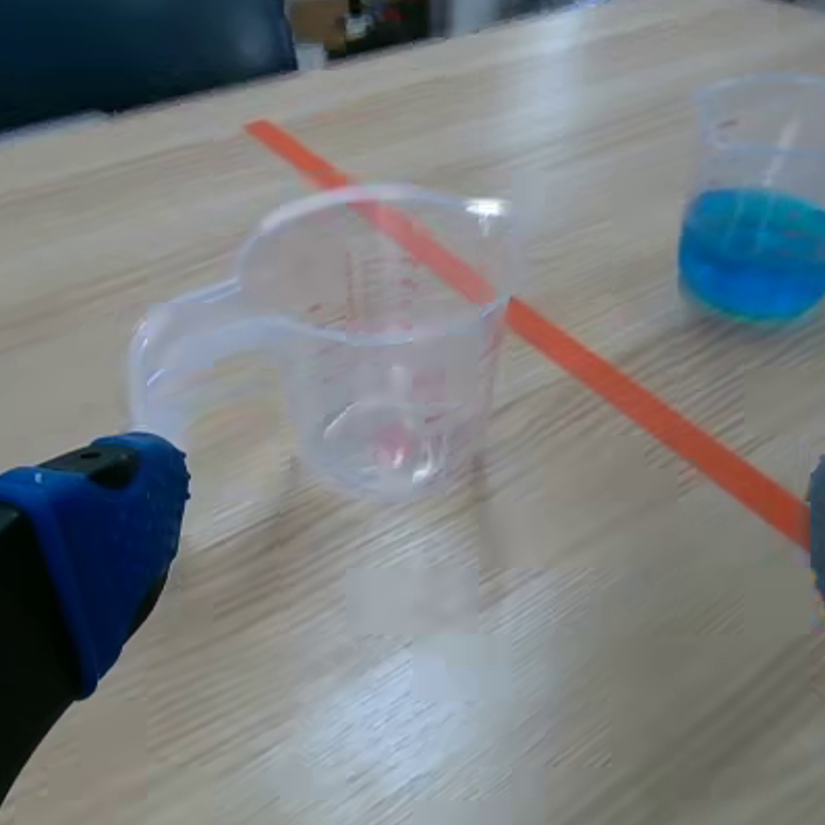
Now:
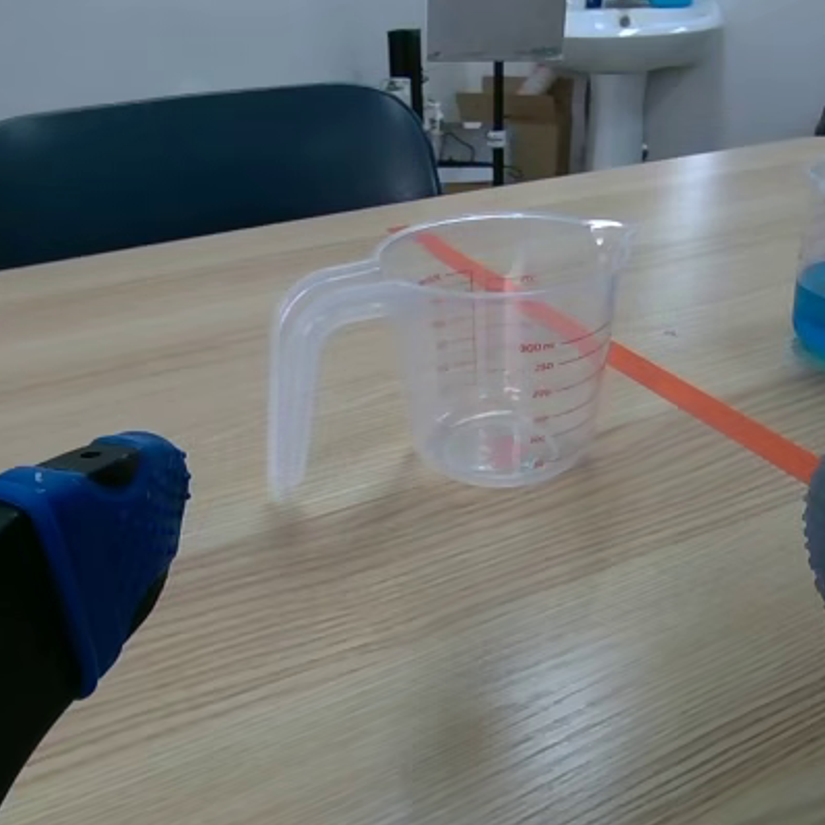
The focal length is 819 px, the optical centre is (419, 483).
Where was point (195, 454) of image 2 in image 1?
hidden
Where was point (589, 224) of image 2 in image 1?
[473, 209]
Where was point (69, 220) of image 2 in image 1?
out of view
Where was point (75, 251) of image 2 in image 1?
out of view
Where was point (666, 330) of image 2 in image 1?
[550, 267]
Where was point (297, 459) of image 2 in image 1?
hidden
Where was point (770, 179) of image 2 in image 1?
[646, 45]
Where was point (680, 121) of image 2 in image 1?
out of view
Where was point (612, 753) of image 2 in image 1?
[529, 819]
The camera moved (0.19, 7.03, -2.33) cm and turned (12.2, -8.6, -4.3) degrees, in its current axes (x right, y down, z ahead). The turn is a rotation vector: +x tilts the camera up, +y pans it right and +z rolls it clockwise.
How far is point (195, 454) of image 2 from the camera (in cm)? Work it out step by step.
Same point in image 1: hidden, so can't triangulate
Estimated depth ≈ 35.9 cm
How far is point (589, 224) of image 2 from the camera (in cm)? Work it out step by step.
Same point in image 1: (473, 209)
Lens distortion: small
Corrected for the turn = (473, 209) rotated by (-12.2, 8.6, 4.3) degrees = (607, 398)
Disparity in y = 398 - 224 = 174 px
Pixels from centre = 398 - 483 = -85 px
Depth = (focal length * move down - pixels from centre * move ahead) / disparity = (819 * 7.03 - (-85) * (-2.33)) / 174 = (5757.57 - 198.05) / 174 = 5559.52 / 174 = 32.0 cm
